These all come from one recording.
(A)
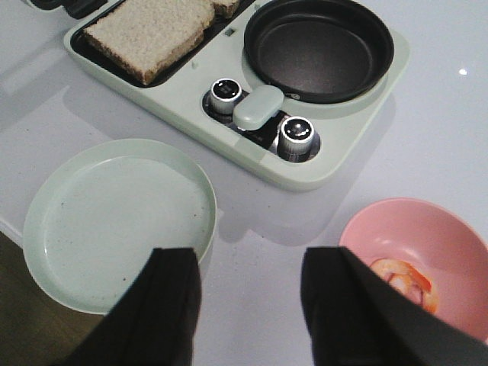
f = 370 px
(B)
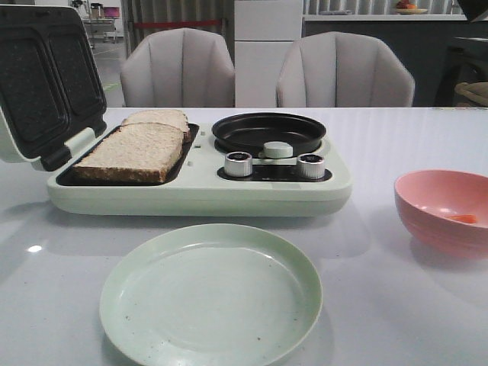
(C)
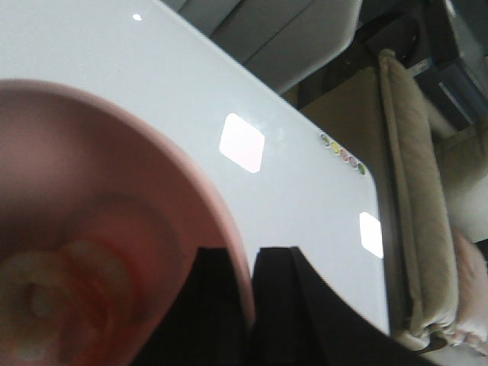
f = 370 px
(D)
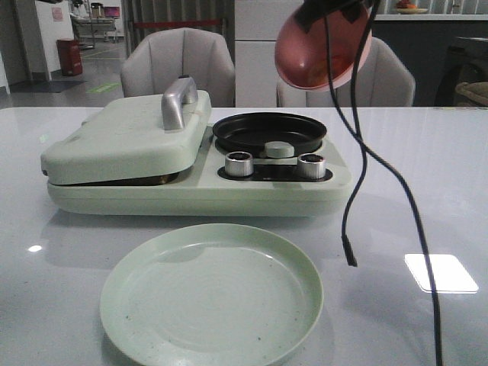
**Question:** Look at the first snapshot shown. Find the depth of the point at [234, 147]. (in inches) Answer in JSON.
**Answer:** {"answer_in": 14.6}

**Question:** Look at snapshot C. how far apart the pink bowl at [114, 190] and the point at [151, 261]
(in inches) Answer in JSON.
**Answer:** {"answer_in": 1.3}

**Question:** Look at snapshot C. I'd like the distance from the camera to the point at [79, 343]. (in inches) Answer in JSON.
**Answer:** {"answer_in": 6.1}

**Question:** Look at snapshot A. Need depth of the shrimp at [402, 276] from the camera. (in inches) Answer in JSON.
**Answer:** {"answer_in": 13.7}

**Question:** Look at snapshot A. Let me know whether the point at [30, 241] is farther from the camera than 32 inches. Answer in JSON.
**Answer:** {"answer": false}

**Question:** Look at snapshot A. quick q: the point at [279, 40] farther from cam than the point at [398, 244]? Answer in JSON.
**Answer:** {"answer": true}

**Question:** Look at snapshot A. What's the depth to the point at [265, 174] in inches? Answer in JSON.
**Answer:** {"answer_in": 14.7}

